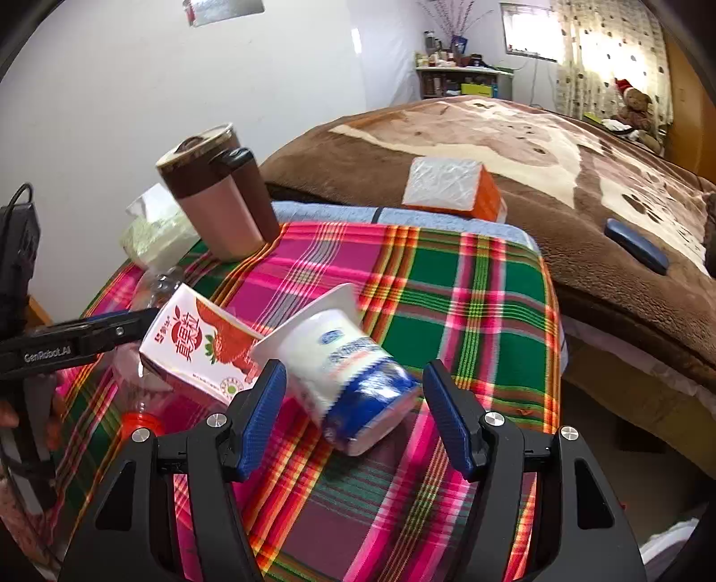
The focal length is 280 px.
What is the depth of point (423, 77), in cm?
165.2
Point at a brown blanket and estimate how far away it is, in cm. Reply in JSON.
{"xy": [563, 174], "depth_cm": 43.3}
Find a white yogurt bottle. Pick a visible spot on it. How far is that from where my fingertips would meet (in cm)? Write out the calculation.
Where the fingertips would meet: at (353, 374), depth ~ 12.9 cm
White yogurt bottle: at (349, 384), depth ~ 11.2 cm
Ahead = object depth - fingertip depth = 11.2 - 12.9 = -1.7 cm
Right of the fingertips ~ -0.2 cm
Down from the fingertips ~ 0.0 cm
Straight-line distance = sqrt(ahead**2 + right**2 + down**2) = sqrt((-1.7)**2 + (-0.2)**2 + 0.0**2) = 1.7 cm
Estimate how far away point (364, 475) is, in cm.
12.2
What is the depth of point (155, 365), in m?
0.112
